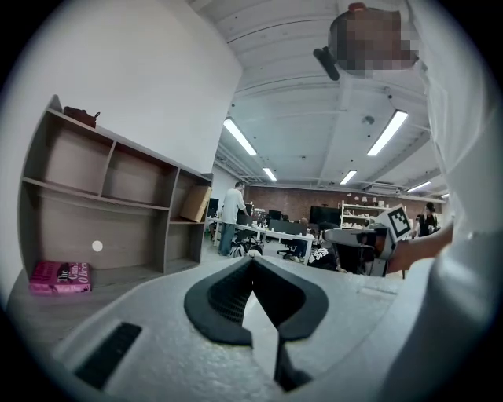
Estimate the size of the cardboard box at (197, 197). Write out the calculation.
Real size ~ 23.0 cm
Edge pixels: (189, 220), (202, 185)
Apparent size = sqrt((202 - 189)**2 + (220 - 185)**2) = 37 px
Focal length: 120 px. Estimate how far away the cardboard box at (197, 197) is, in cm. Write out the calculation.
Distance = focal length * real size / apparent size = 120 * 23.0 / 37 = 74.6 cm
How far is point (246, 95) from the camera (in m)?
1.552
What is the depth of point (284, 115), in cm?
176.0
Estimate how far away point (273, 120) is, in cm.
206.8
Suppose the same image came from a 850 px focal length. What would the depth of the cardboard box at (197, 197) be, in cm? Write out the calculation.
Distance = focal length * real size / apparent size = 850 * 23.0 / 37 = 528.4 cm
